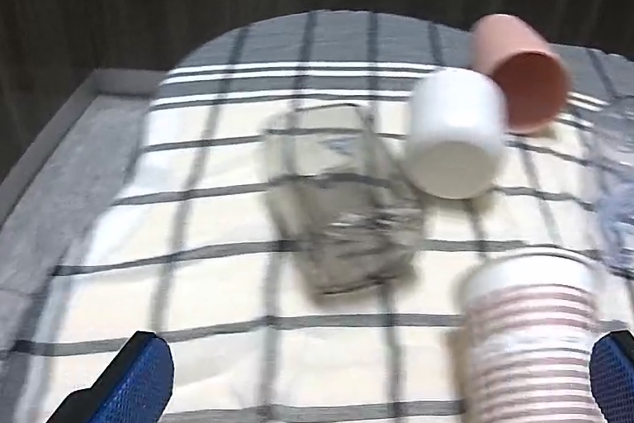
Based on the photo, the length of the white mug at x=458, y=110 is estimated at 8.5 centimeters.
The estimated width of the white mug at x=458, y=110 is 6.0 centimeters.
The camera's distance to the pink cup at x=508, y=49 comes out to 36.1 centimeters.
